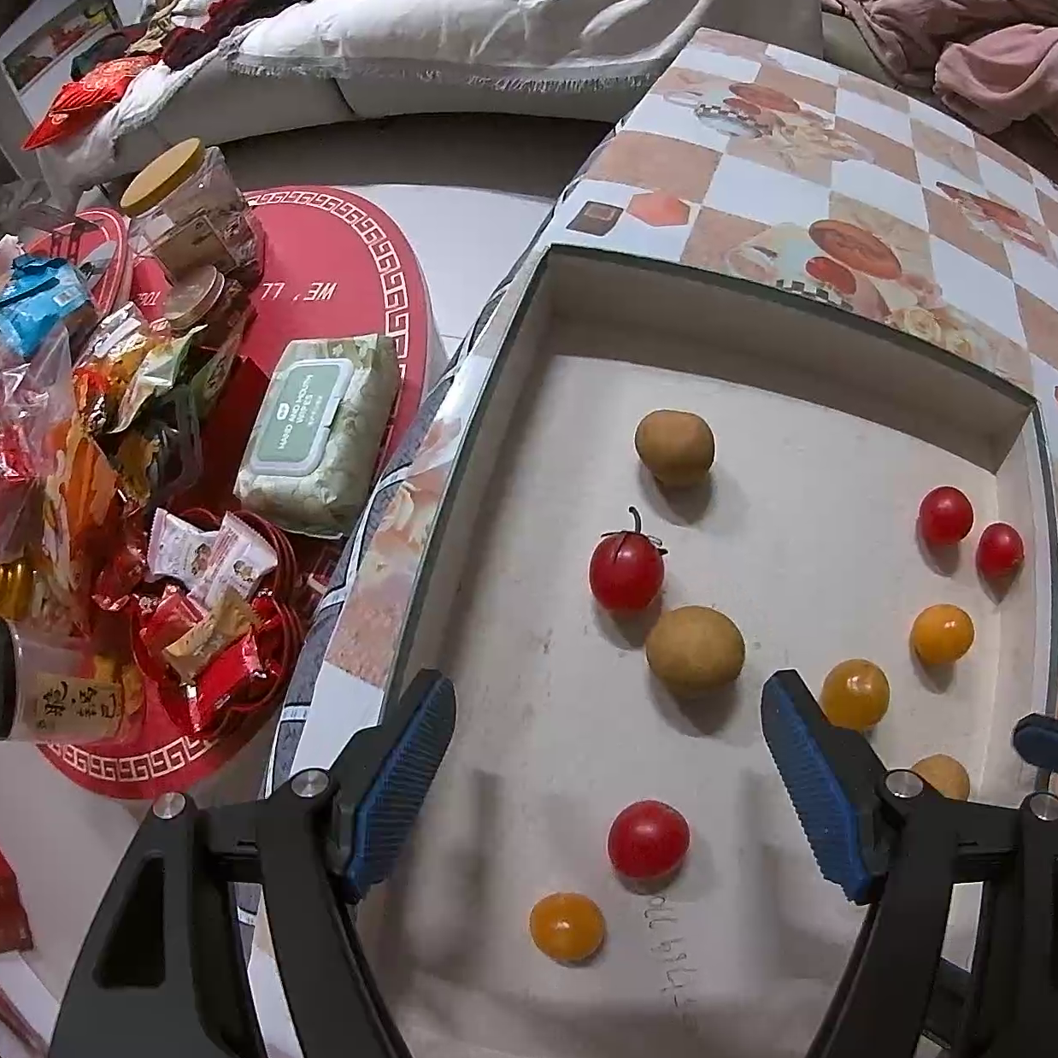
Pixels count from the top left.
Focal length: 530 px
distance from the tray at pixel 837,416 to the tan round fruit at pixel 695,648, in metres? 0.113
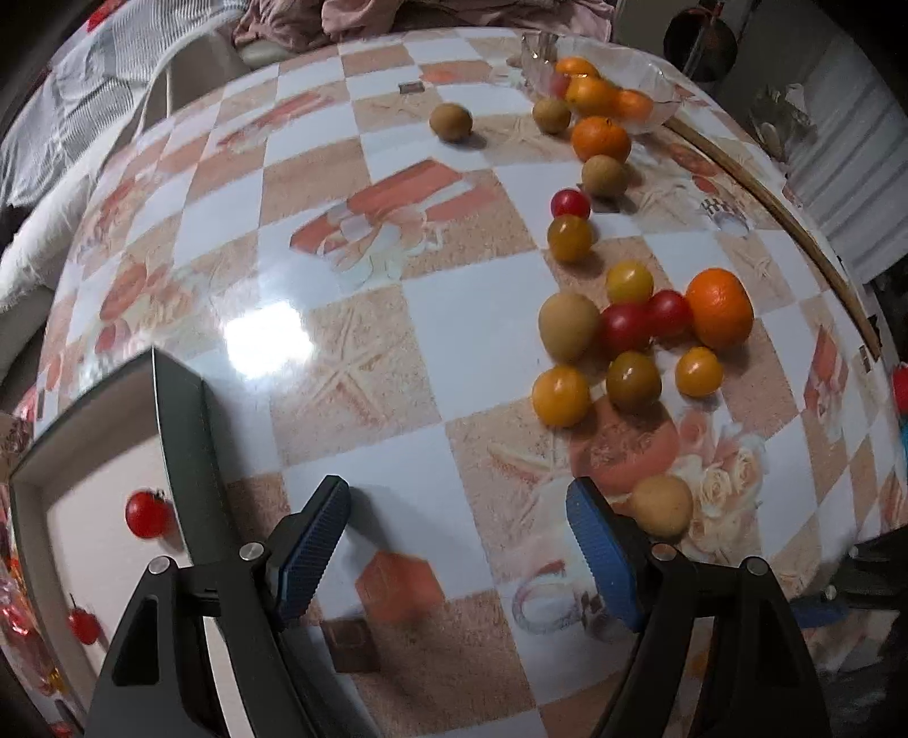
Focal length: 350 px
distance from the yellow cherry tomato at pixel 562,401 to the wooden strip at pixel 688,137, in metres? 0.289
